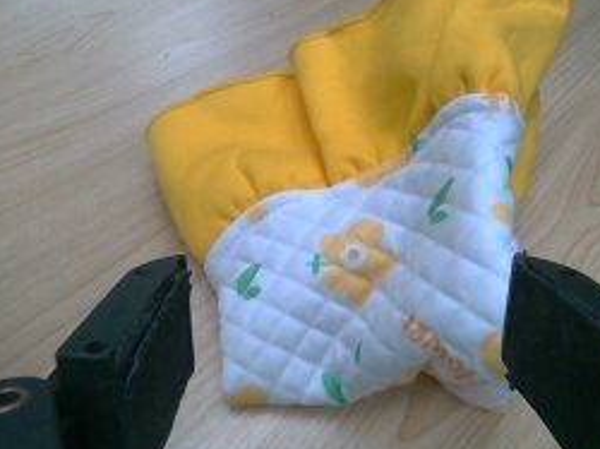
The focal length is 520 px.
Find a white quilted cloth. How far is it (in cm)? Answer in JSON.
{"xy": [361, 267], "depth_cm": 17.6}
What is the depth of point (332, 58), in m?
0.221
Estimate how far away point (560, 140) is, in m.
0.275
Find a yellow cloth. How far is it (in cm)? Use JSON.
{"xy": [279, 133], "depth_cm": 22.6}
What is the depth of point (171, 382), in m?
0.090
